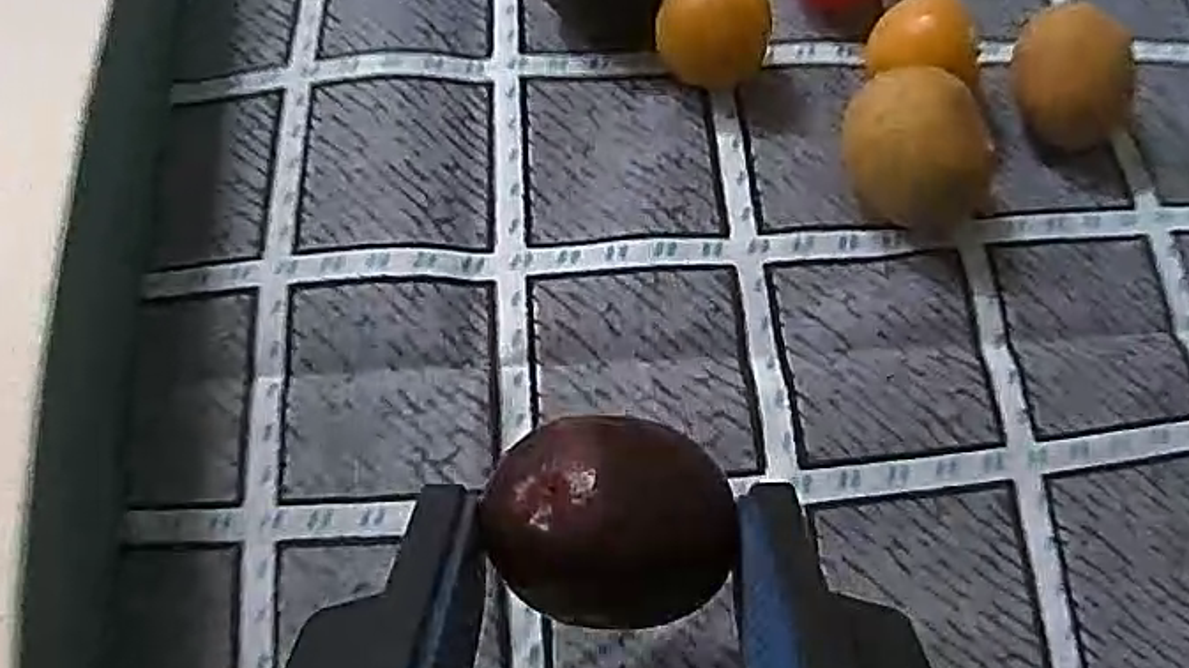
Would someone who claims the yellow fruit at (916,140) lies right of the image centre be mistaken? Answer: No.
If someone pokes the left side of the yellow fruit at (916,140) from the camera's perspective, does it slide farther or closer with respect to the dark purple fruit at (612,523)? Answer: Farther.
Suppose a depth-based mist overlay is applied to the picture. Which of the yellow fruit at (916,140) or the dark purple fruit at (612,523) would be hidden more by the mist? Answer: The yellow fruit.
If depth is the z coordinate along the optical axis, pointing away from the lens, is the depth of the dark purple fruit at (612,523) lower than that of the yellow fruit at (916,140)? Answer: Yes.
